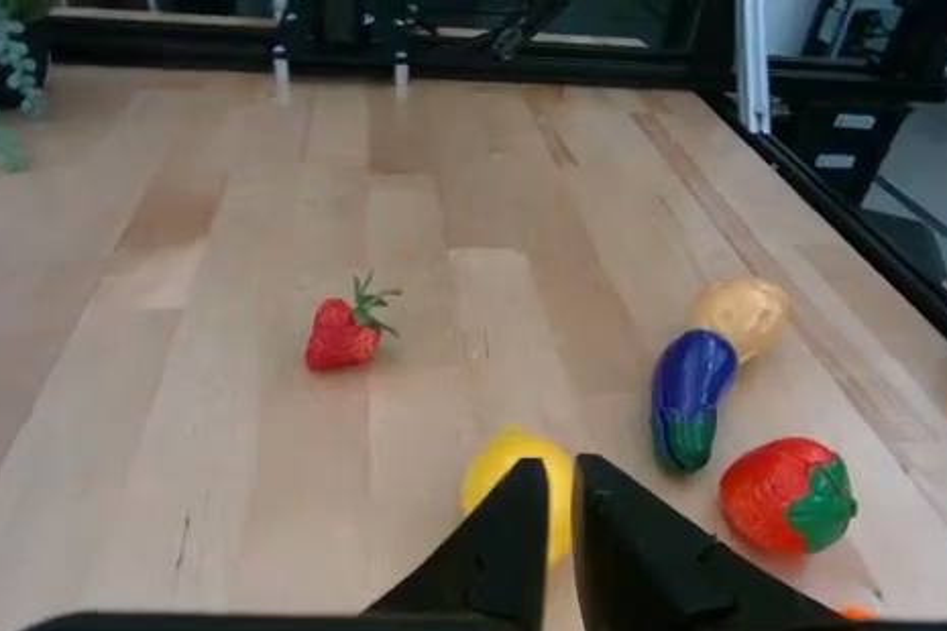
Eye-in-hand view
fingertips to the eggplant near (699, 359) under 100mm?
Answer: no
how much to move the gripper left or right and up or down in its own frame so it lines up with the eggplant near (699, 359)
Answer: right: 79mm; down: 38mm
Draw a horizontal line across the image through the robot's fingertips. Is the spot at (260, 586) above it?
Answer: no
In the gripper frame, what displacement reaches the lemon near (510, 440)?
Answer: left: 5mm; down: 49mm; forward: 119mm
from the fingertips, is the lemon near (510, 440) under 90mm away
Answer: no
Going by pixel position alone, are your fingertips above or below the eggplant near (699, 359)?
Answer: below
